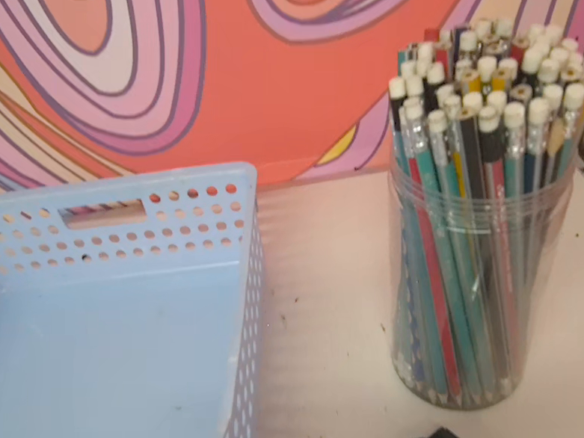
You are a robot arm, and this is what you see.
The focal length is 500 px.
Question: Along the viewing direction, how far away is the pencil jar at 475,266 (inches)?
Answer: Approximately 9.1 inches.

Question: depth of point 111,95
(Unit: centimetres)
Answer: It's about 48.8 centimetres away.

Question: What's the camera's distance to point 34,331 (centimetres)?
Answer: Estimated at 40.3 centimetres.

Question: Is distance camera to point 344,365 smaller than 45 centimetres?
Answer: Yes.

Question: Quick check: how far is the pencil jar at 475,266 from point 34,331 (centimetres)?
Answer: About 34.4 centimetres apart.

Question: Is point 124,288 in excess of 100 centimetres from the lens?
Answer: No.

